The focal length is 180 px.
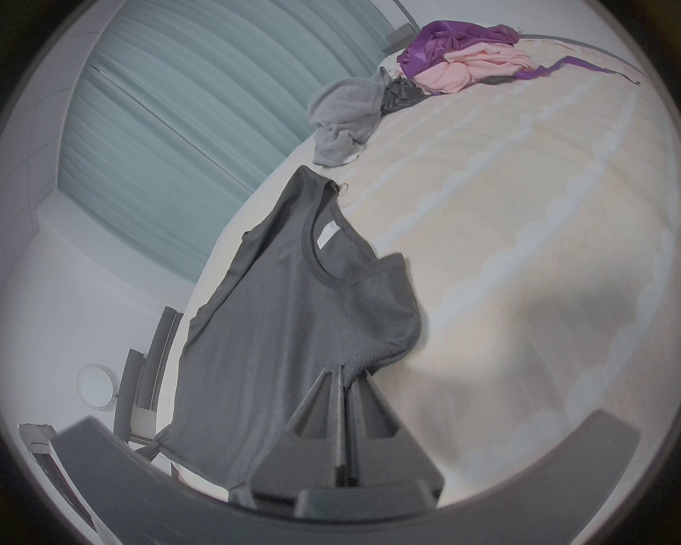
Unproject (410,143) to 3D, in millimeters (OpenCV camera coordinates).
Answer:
(90, -166, 197)

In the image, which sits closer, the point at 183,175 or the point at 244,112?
the point at 244,112

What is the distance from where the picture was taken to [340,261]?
16.1 cm

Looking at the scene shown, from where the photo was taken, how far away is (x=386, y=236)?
5.83 inches

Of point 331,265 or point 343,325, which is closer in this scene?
point 343,325

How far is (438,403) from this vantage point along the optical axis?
72 mm

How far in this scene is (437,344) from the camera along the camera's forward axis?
8.7cm

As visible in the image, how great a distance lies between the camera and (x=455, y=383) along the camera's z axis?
0.07m

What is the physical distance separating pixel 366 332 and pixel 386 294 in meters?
0.03

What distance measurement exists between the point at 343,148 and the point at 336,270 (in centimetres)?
22.3

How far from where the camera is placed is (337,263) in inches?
6.41

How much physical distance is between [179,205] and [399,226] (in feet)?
6.91

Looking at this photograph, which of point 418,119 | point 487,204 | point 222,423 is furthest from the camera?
point 418,119

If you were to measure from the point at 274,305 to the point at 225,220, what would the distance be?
6.010 ft

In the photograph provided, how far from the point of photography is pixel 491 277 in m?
0.08

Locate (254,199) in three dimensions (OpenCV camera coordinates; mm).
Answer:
(-423, -362, 829)

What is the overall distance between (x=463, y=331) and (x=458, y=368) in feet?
0.06

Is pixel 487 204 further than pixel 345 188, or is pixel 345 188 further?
pixel 345 188

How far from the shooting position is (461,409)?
63mm

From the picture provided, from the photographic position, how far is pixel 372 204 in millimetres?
181

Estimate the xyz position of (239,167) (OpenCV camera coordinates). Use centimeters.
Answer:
(-82.5, -86.1, 127.0)

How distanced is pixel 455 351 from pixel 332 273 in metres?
0.11

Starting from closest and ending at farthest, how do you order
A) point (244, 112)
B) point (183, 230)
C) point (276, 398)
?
point (276, 398)
point (244, 112)
point (183, 230)
